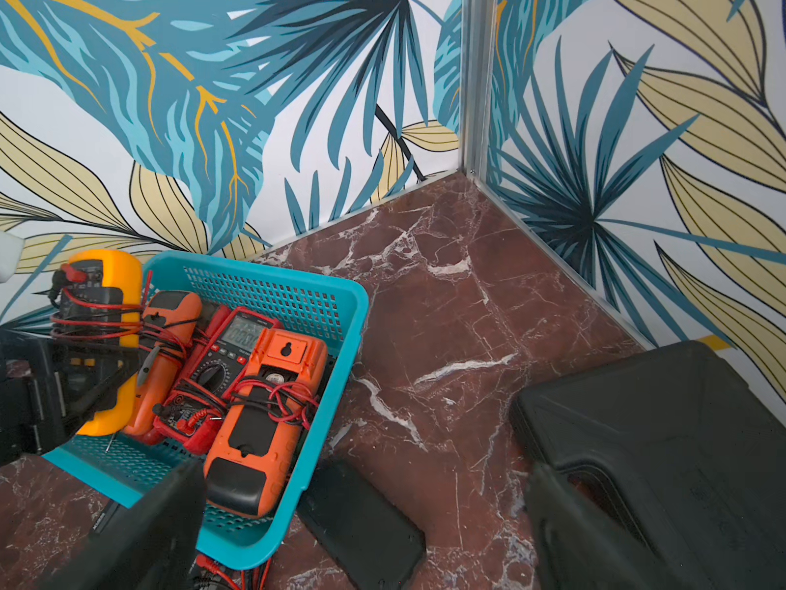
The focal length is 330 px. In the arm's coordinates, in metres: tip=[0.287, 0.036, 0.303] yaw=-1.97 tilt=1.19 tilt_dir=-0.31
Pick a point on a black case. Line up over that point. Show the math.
Black case: pixel (687, 434)
Where the gripper would land: (422, 558)
Gap right in the image ≈ 0.227 m
Gap up in the image ≈ 0.073 m
Image right, in the arm's axes = (cos(yaw), sin(yaw)) = (cos(-1.97), sin(-1.97)) = (-0.389, -0.921)
Image up, in the arm's axes = (-sin(yaw), cos(yaw)) = (0.921, -0.389)
Move = gap right · image right + gap up · image up = 0.227 · (-0.389, -0.921) + 0.073 · (0.921, -0.389) = (-0.021, -0.237) m
Target = tip + move = (0.287, 0.036) + (-0.021, -0.237) = (0.266, -0.201) m
Length of the move = √((-0.021)² + (-0.237)²) = 0.238 m
Already lined up (within 0.02 m)? 0.238 ≥ 0.02, so no
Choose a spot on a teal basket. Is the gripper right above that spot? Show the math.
Teal basket: pixel (355, 316)
Where the gripper would land: (422, 558)
Gap right in the image ≈ -0.045 m
Gap up in the image ≈ 0.192 m
Image right, in the arm's axes = (cos(yaw), sin(yaw)) = (cos(-1.97), sin(-1.97)) = (-0.389, -0.921)
Image up, in the arm's axes = (-sin(yaw), cos(yaw)) = (0.921, -0.389)
Move = gap right · image right + gap up · image up = -0.045 · (-0.389, -0.921) + 0.192 · (0.921, -0.389) = (0.194, -0.033) m
Target = tip + move = (0.287, 0.036) + (0.194, -0.033) = (0.481, 0.003) m
Length of the move = √(0.194² + (-0.033)²) = 0.197 m
Lined up (within 0.02 m)? 0.197 ≥ 0.02, so no
